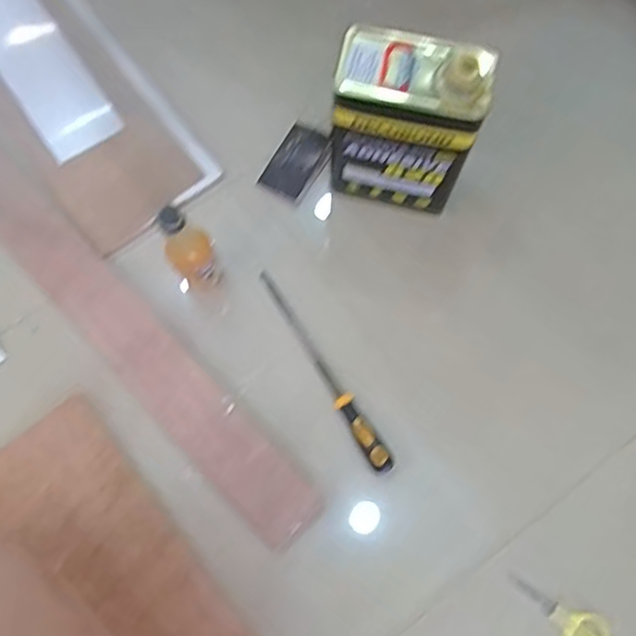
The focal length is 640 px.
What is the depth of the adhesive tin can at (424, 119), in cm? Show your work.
Opposite edges: (423, 35), (389, 204)
True size across the line of sight ≈ 21.1 cm
Apparent size = √((423 - 389)² + (204 - 35)²) = 172 px
Distance from the camera = focal length · true size / apparent size = 640 · 21.1 / 172 = 78.5 cm
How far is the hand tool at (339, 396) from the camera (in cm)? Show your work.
Opposite edges: (260, 272), (388, 471)
True size across the line of sight ≈ 30.6 cm
Apparent size = √((388 - 260)² + (471 - 272)²) = 237 px
Distance from the camera = focal length · true size / apparent size = 640 · 30.6 / 237 = 82.6 cm
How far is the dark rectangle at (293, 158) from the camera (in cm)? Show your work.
Opposite edges: (319, 130), (276, 194)
True size across the line of sight ≈ 11.0 cm
Apparent size = √((319 - 276)² + (194 - 130)²) = 77 px
Distance from the camera = focal length · true size / apparent size = 640 · 11.0 / 77 = 91.4 cm
